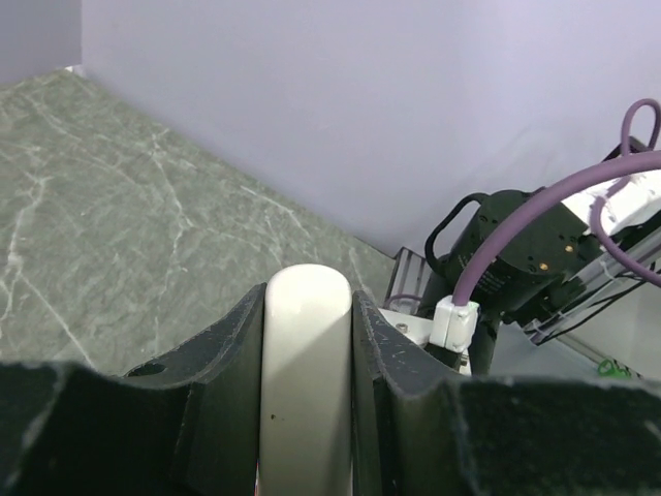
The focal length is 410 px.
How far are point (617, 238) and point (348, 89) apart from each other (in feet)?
1.390

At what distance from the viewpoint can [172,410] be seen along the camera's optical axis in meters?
0.053

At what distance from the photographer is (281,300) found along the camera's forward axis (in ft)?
0.404

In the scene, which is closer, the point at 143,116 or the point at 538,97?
the point at 538,97

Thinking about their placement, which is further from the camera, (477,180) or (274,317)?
(477,180)

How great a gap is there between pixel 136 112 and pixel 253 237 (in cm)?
33.8

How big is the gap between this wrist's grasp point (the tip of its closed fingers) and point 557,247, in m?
0.147

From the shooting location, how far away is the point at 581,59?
20.62 inches

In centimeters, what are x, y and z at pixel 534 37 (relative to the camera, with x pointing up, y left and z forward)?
(28.0, -27.0, 52.6)

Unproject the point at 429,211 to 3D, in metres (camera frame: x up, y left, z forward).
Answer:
(0.070, -0.178, 0.720)

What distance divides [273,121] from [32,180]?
0.370m

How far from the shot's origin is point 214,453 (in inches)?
2.89

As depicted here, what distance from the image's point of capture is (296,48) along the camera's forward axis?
0.625 m

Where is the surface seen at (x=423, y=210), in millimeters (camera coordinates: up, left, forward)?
(72, -169, 721)

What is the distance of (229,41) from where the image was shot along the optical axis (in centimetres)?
65.0

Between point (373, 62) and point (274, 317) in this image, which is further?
point (373, 62)

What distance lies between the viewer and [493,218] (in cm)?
22.2

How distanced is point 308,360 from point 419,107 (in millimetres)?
582

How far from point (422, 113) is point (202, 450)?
0.633m

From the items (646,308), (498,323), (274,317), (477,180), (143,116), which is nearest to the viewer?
(274,317)

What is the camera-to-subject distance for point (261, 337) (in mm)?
123

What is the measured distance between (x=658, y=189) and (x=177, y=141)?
0.690 m

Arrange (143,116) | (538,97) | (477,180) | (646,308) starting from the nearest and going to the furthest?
(538,97) < (477,180) < (143,116) < (646,308)

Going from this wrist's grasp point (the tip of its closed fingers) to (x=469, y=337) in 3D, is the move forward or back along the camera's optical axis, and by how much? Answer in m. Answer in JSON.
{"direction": "forward", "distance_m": 0.033}

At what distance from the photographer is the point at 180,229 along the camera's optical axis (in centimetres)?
58.4

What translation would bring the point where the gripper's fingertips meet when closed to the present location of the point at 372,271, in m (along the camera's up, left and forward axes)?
(-0.018, -0.081, 0.553)

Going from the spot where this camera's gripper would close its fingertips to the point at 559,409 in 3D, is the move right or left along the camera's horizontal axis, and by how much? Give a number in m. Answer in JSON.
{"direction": "right", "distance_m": 0.024}
